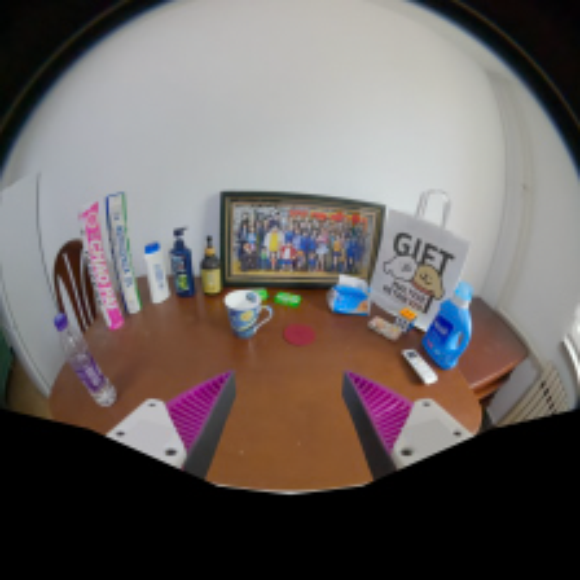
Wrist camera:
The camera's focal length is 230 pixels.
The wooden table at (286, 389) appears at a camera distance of 46.0 centimeters.
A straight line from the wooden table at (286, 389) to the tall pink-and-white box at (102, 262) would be 58.3 centimeters long.
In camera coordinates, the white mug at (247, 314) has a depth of 53.5 centimeters.
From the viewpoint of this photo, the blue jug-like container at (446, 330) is 50.7 centimeters away.
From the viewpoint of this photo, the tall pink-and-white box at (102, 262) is 44.8 centimeters away.
